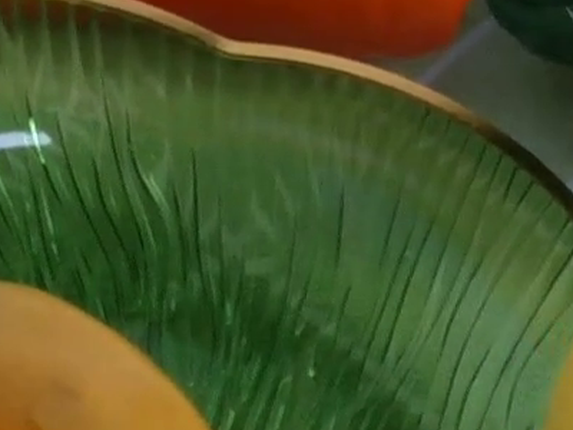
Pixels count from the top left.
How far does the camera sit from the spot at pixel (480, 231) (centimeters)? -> The camera is 22.6 cm from the spot at pixel (480, 231).
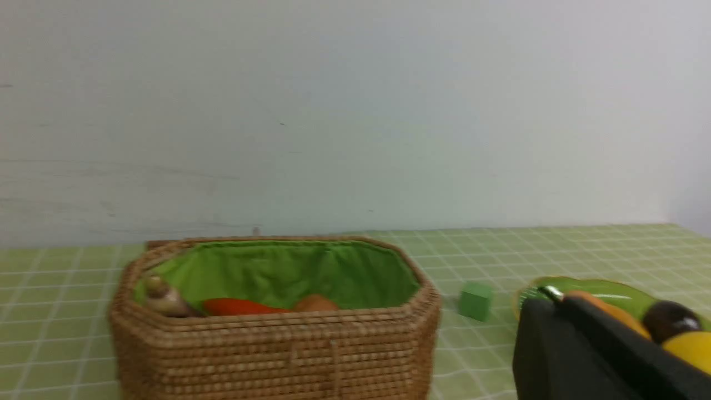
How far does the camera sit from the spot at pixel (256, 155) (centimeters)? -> The camera is 75.4 cm from the spot at pixel (256, 155).
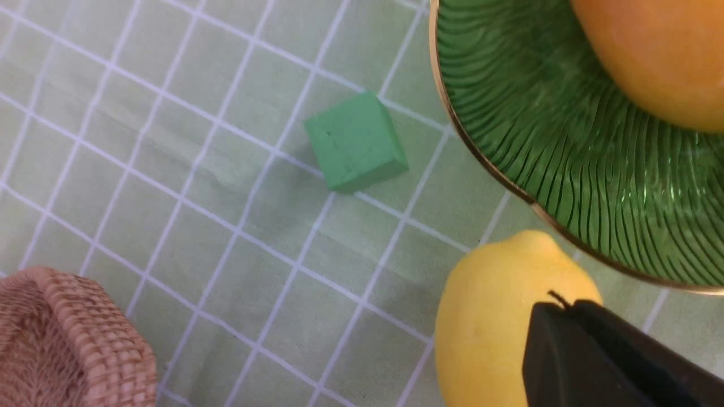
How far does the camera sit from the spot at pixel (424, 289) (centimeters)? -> The camera is 25.3 cm from the spot at pixel (424, 289).
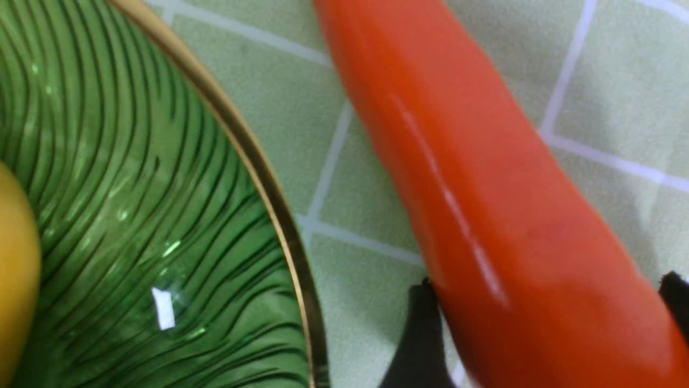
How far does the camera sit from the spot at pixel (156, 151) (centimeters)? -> The camera is 11.5 cm from the spot at pixel (156, 151).
